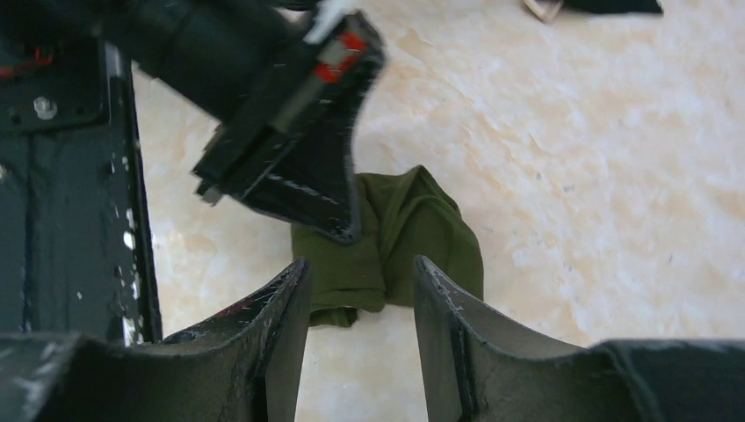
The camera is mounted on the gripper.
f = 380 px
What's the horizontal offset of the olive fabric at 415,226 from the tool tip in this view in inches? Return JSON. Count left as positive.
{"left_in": -1.3}
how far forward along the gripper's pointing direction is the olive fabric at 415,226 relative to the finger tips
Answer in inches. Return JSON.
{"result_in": 3.0}
